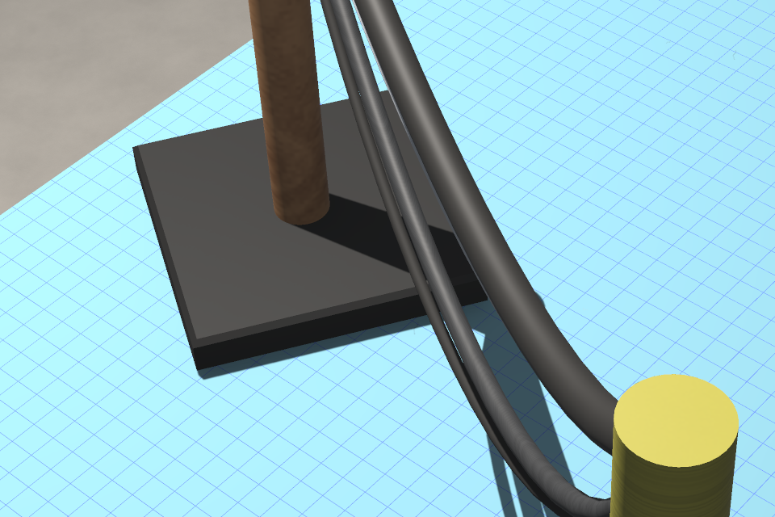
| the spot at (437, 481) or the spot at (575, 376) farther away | the spot at (437, 481) |
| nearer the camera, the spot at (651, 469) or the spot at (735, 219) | the spot at (651, 469) |
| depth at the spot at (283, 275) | 70 centimeters |
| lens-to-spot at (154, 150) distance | 76 centimeters |
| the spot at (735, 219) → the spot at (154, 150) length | 22 centimeters |
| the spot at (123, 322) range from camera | 71 centimeters |
